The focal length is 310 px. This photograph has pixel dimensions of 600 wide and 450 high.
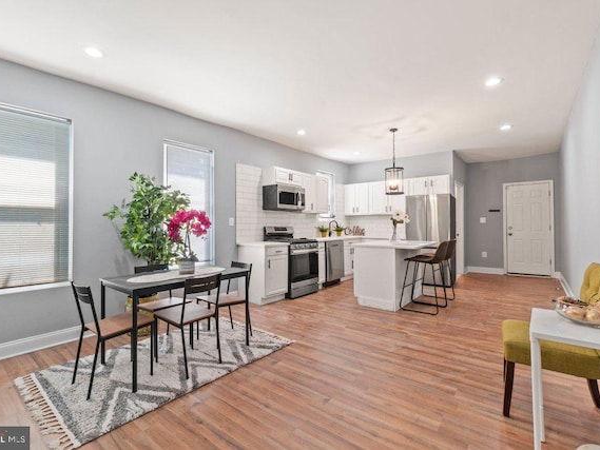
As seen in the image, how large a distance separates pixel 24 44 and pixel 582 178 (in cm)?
568

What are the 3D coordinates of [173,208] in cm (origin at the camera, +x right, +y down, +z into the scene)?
(-142, -19, 342)

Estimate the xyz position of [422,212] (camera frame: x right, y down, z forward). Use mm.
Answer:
(2409, -250, 6133)

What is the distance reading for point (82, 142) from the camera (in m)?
3.23

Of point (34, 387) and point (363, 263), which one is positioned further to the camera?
point (363, 263)

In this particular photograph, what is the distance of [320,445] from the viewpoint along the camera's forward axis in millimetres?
1667

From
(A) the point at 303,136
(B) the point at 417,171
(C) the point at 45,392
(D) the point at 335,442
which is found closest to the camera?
(D) the point at 335,442

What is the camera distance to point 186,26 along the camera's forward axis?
2.39 meters

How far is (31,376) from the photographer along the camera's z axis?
2.36m

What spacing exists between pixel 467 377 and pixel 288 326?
1.87 metres

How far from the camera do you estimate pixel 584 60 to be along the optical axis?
2.96 meters

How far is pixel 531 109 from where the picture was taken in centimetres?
417

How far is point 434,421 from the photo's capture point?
187 cm

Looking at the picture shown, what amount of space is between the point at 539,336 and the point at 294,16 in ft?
8.29

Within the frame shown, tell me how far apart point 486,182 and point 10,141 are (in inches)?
333

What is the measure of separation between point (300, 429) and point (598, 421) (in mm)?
1775

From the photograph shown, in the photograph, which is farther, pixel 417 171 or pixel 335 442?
pixel 417 171

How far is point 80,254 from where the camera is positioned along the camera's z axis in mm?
3205

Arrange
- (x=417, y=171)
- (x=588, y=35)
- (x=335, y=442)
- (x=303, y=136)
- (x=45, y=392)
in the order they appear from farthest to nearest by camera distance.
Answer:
(x=417, y=171) > (x=303, y=136) > (x=588, y=35) > (x=45, y=392) > (x=335, y=442)

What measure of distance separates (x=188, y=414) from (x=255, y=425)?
1.49 feet

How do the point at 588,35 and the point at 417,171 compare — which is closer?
the point at 588,35

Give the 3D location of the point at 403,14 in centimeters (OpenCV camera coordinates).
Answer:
(76, -155, 228)

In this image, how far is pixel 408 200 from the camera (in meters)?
6.33
